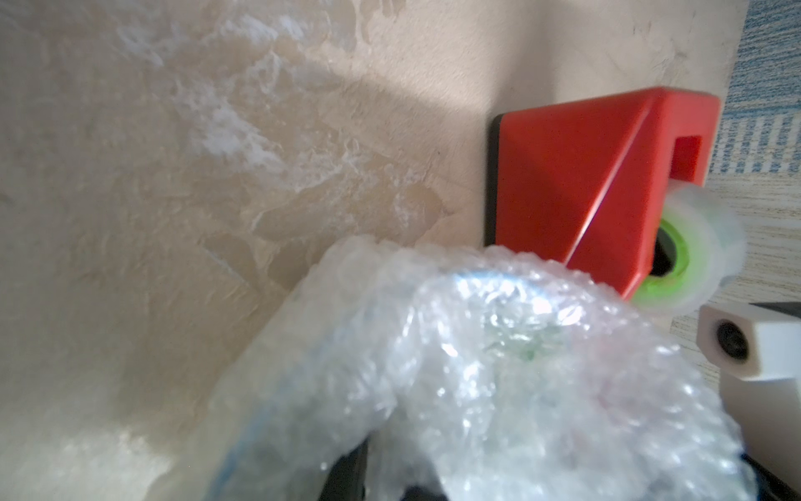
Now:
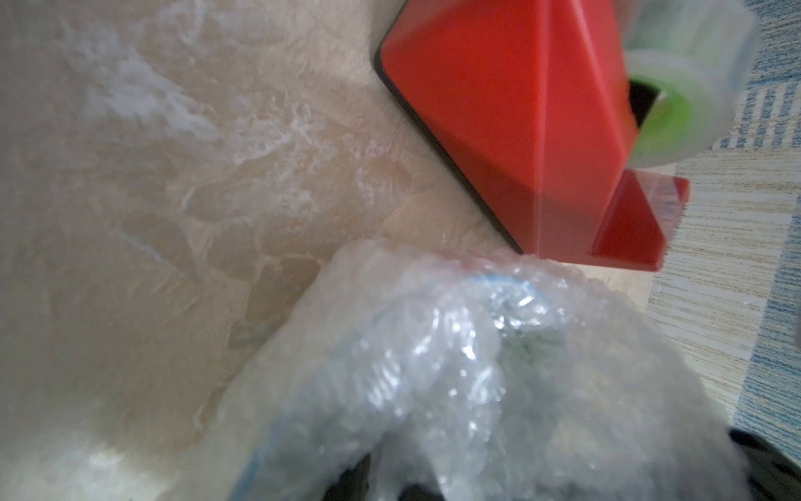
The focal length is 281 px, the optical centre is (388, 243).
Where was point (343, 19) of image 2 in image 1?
[391, 66]
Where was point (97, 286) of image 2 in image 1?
[183, 292]
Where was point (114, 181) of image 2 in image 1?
[203, 207]
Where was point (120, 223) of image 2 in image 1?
[204, 241]
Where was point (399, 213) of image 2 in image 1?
[430, 234]
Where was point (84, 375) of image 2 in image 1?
[167, 366]
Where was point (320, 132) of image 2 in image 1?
[366, 164]
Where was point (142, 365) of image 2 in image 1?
[211, 361]
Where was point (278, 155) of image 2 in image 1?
[330, 184]
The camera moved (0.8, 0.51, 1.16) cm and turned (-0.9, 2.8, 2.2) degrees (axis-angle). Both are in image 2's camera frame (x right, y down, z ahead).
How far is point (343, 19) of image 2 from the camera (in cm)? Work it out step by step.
Same point in image 1: (391, 66)
Lens distortion: small, but non-square pixels can throw off triangulation
Depth ≈ 8.9 cm
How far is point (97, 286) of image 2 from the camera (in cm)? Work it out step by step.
Same point in image 1: (183, 292)
Lens distortion: small
Without the rotation = (183, 292) rotated by (0.9, -2.8, -2.2) degrees = (164, 298)
Parallax in x = 164 - 97 = 67 px
Pixels from centre = 164 - 388 = -224 px
Depth = (focal length · move right - pixels from centre · move ahead) / parallax = (281 · 0.8 - (-224) · 1.16) / 67 = (224.8 - (-259.84)) / 67 = 484.64 / 67 = 7.2 cm
